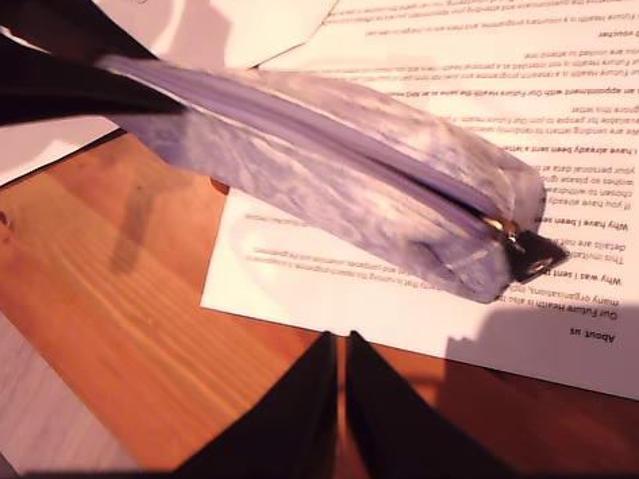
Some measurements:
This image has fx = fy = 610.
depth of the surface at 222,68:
0.35 m
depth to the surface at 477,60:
0.27 m
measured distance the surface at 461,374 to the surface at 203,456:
0.18 m
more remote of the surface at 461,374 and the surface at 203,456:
the surface at 461,374
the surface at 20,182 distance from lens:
0.41 m
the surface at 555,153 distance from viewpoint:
0.24 m
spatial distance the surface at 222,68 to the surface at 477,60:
0.15 m
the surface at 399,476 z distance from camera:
0.08 m
